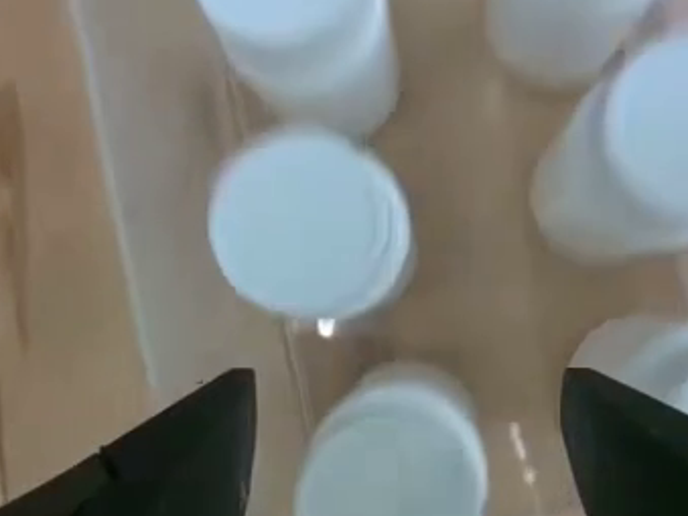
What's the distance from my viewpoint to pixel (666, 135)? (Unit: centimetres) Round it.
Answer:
12 centimetres
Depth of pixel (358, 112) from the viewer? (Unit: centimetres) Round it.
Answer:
18 centimetres
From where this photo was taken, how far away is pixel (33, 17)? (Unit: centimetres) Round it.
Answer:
22 centimetres
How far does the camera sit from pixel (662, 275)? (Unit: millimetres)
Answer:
189 millimetres
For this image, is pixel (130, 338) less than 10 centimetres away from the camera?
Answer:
Nope
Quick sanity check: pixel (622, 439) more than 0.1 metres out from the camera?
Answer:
Nope
